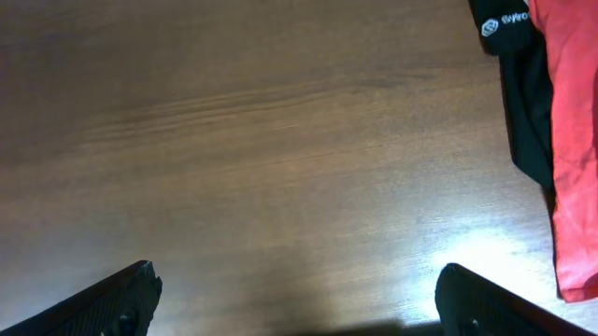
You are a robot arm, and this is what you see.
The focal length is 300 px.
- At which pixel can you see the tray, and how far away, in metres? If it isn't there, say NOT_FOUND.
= NOT_FOUND
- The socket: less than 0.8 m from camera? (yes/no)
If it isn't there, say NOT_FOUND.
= NOT_FOUND
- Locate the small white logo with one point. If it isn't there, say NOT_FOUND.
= (x=490, y=27)
